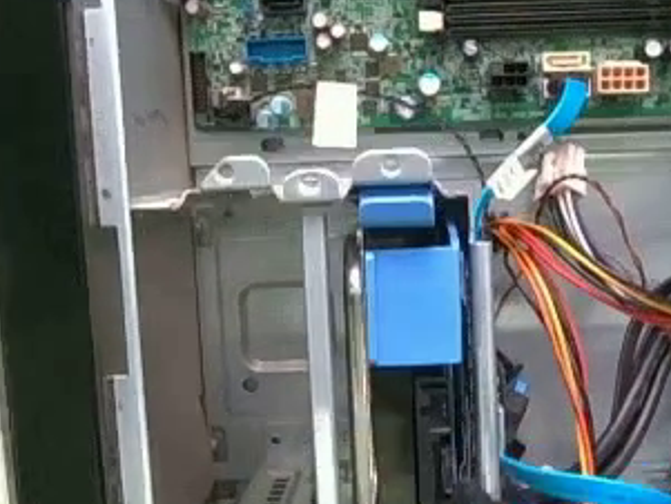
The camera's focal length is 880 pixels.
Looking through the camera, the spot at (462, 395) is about 21.0 cm away.
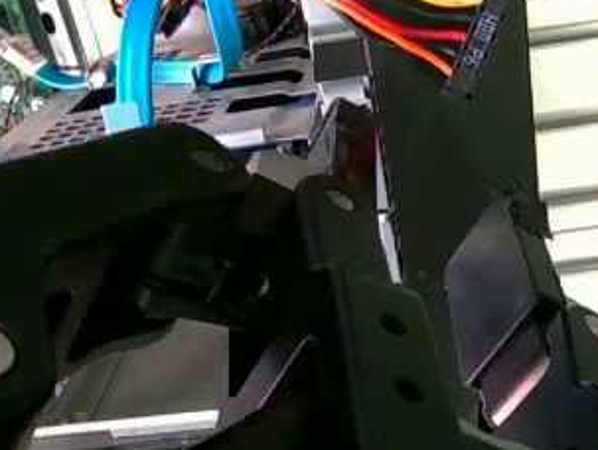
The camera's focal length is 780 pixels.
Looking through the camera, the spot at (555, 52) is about 34.2 cm away.
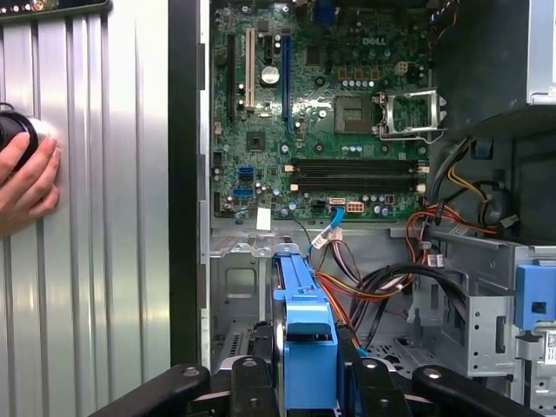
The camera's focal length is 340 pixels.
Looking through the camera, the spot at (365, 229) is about 40.8 cm away.
